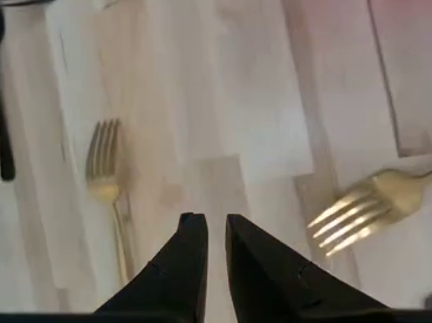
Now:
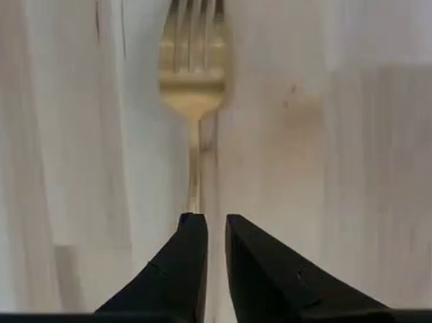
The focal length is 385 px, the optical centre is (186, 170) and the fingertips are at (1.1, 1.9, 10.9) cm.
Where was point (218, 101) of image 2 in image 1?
[118, 191]
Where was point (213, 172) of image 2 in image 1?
[130, 233]
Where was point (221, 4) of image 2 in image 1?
[116, 134]
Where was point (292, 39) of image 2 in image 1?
[158, 148]
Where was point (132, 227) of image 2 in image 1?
[95, 275]
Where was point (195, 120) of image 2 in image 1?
[111, 203]
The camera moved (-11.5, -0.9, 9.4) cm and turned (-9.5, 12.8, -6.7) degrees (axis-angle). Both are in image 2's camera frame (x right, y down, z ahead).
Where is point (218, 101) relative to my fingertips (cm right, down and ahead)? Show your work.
Same point in image 1: (118, 191)
Lens distortion: small
Without the rotation = (118, 191) rotated by (9.5, -12.8, 6.7) degrees = (25, 112)
Shift in x = 25 - 218 = -193 px
Pixels from centre = 25 - 186 = -161 px
Depth = (focal length * move right - pixels from centre * move ahead) / shift = (385 * (-11.5) - (-161) * 9.4) / (-193) = (-4427.5 - (-1513.4)) / (-193) = -2914.1 / (-193) = 15.1 cm
Right of the camera = (x - centre x) * depth / focal length = (218 - 186) * 15.1 / 385 = 1.3 cm
Down from the camera = (y - centre y) * depth / focal length = (101 - 170) * 15.1 / 385 = -2.7 cm
From the fingertips = (right, down, depth) - fingertips = (1.3, -2.7, 15.1) - (1.1, 1.9, 10.9) = (0.2, -4.6, 4.2) cm
Between the fingers? no
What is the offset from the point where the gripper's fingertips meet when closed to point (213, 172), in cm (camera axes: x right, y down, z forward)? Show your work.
Same point in image 1: (130, 233)
Lens distortion: small
Without the rotation = (130, 233) rotated by (9.5, -12.8, 6.7) degrees = (35, 158)
Shift in x = 35 - 213 = -178 px
Pixels from centre = 35 - 186 = -151 px
Depth = (focal length * move right - pixels from centre * move ahead) / shift = (385 * (-11.5) - (-151) * 9.4) / (-178) = (-4427.5 - (-1419.4)) / (-178) = -3008.1 / (-178) = 16.9 cm
Right of the camera = (x - centre x) * depth / focal length = (213 - 186) * 16.9 / 385 = 1.2 cm
Down from the camera = (y - centre y) * depth / focal length = (172 - 170) * 16.9 / 385 = 0.1 cm
From the fingertips = (right, down, depth) - fingertips = (1.2, 0.1, 16.9) - (1.1, 1.9, 10.9) = (0.1, -1.8, 6.0) cm
Between the fingers? no
